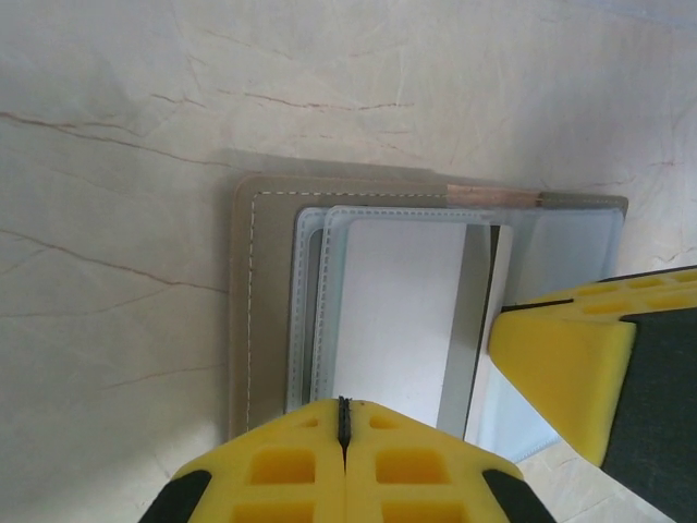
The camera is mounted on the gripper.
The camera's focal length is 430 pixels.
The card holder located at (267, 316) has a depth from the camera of 9.7 cm.
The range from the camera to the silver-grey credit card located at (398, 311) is 11.7 cm.
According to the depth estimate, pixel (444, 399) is 13.3 cm from the camera.
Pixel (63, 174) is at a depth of 7.2 cm.
